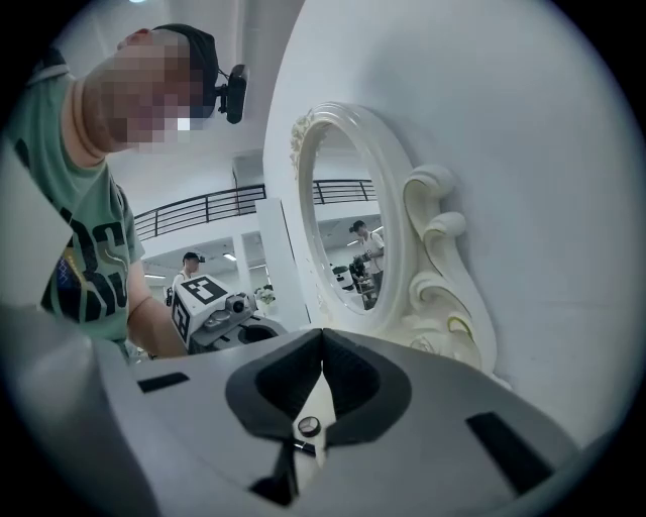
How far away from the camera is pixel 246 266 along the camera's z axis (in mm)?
3196

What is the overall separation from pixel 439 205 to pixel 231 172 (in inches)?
190.39

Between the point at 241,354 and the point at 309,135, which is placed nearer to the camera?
the point at 241,354

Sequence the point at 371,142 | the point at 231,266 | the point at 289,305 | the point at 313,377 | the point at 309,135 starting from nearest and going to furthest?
the point at 313,377
the point at 371,142
the point at 309,135
the point at 289,305
the point at 231,266

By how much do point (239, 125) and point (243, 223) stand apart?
9.894 ft

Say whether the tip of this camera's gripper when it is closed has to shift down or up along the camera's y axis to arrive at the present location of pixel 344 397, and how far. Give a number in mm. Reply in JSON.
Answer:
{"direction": "down", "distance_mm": 30}

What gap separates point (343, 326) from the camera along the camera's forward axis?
49.7 centimetres

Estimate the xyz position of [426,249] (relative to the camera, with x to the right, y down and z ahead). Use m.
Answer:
(0.127, -0.008, 0.166)

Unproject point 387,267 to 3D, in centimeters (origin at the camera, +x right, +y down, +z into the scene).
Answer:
(10.1, 1.6, 22.8)

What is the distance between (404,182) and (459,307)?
0.546 feet

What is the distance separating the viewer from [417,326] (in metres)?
0.20

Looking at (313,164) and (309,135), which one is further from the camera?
(313,164)

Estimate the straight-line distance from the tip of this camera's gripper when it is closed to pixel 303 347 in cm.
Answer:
2.7

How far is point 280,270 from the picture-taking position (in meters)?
1.35

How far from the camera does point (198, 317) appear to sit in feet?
0.46

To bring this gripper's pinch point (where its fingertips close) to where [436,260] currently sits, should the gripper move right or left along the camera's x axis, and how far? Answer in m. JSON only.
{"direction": "right", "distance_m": 0.144}

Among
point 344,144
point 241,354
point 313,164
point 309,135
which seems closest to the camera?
point 241,354

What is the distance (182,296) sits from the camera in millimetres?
142

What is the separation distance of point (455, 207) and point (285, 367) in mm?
231

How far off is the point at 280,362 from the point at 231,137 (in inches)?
208.99

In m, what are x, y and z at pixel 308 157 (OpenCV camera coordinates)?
(-0.054, -0.374, 0.511)

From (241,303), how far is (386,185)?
10.43 inches

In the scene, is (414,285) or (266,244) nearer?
(414,285)

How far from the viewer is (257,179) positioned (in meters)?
3.77

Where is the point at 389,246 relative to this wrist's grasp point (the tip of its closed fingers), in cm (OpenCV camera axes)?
(10.5, -6.8, 10.8)

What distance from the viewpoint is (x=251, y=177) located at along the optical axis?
12.249 ft

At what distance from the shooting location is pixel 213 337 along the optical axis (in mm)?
145
